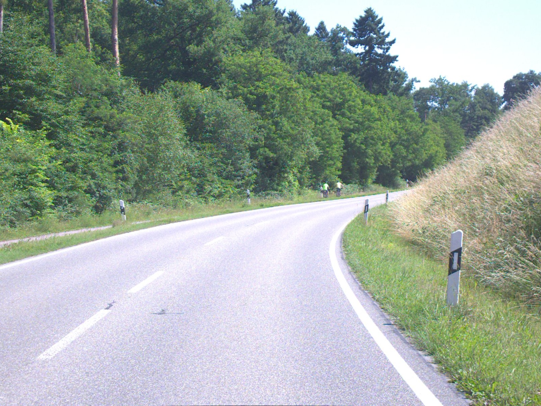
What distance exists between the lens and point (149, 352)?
10471mm

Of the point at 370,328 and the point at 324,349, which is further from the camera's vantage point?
the point at 370,328

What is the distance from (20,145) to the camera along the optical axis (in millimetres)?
51292

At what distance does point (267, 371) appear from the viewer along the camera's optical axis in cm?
944

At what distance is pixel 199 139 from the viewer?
238 ft

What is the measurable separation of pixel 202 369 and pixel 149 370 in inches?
16.8

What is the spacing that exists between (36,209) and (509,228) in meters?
32.2

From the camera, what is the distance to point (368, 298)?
51.3 ft

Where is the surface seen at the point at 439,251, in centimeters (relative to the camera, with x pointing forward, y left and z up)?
(2406, -350, -100)

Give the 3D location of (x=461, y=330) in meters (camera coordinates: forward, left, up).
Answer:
(10.97, -1.80, -1.19)

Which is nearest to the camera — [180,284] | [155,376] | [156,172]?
[155,376]

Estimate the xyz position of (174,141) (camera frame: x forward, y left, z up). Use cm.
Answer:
(7063, 587, 374)

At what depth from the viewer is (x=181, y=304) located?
14630 millimetres

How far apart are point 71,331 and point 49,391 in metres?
3.42

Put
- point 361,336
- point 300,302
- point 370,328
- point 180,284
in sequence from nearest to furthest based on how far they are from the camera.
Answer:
point 361,336 < point 370,328 < point 300,302 < point 180,284

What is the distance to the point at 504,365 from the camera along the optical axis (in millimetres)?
8662

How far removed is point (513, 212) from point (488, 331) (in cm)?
1061

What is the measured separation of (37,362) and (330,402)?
2931 millimetres

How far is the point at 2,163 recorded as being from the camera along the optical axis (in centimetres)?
4605

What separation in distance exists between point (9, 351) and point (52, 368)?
3.49 ft

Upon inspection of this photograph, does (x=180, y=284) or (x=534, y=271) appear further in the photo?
(x=180, y=284)

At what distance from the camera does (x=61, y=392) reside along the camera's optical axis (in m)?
8.40

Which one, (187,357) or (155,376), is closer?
(155,376)
